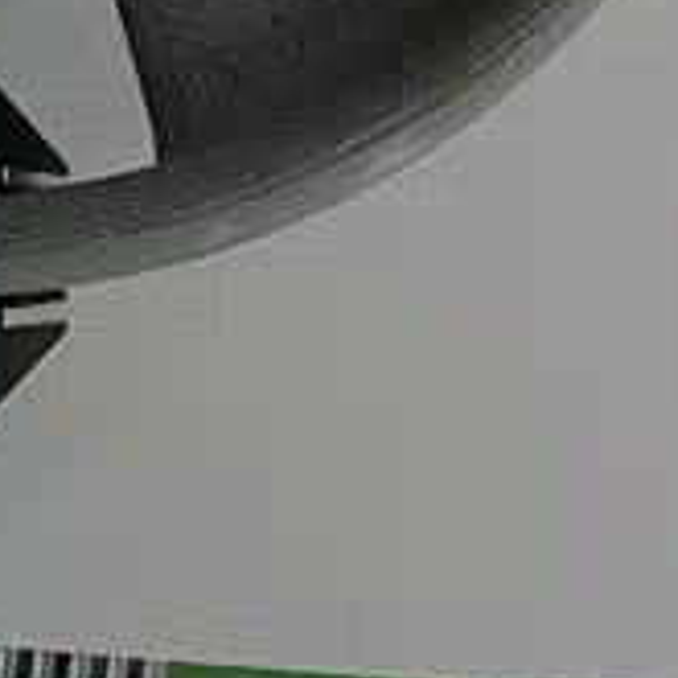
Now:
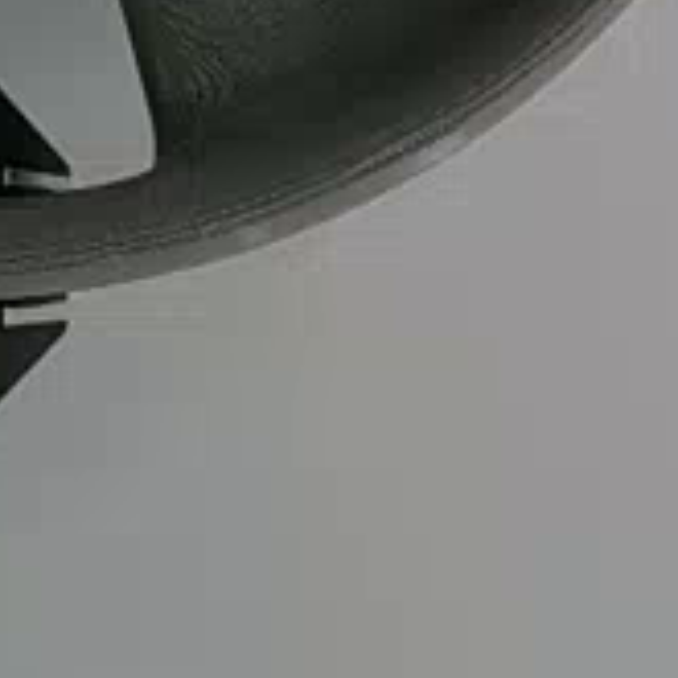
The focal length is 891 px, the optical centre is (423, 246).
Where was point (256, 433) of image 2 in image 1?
[178, 399]
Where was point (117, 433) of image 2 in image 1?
[76, 396]
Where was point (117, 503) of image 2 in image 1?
[75, 446]
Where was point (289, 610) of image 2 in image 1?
[200, 528]
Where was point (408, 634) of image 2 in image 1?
[289, 551]
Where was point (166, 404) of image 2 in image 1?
[112, 376]
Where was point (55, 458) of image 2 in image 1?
[32, 412]
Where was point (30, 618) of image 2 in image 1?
[13, 524]
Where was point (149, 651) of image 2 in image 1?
[98, 552]
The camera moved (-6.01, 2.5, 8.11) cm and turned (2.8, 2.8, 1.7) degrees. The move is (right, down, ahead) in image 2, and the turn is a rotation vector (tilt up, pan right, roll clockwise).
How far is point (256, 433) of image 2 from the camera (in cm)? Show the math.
In image 1: (178, 399)
Lens distortion: small
With the camera's turn undone = (178, 399) rotated by (-2.8, -2.8, -1.7) degrees = (133, 455)
Shift in x = 133 − 256 = -123 px
Pixels from centre = 133 − 423 = -290 px
Depth = (focal length × move right − pixels from centre × move ahead) / shift = (891 × (-6.01) − (-290) × 8.11) / (-123) = (-5354.91 − (-2351.9)) / (-123) = -3003.01 / (-123) = 24.4 cm
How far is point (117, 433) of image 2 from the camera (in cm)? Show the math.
In image 1: (76, 396)
Lens distortion: small
With the camera's turn undone = (76, 396) rotated by (-2.8, -2.8, -1.7) degrees = (27, 456)
Shift in x = 27 − 117 = -90 px
Pixels from centre = 27 − 423 = -396 px
Depth = (focal length × move right − pixels from centre × move ahead) / shift = (891 × (-6.01) − (-396) × 8.11) / (-90) = (-5354.91 − (-3211.56)) / (-90) = -2143.35 / (-90) = 23.8 cm
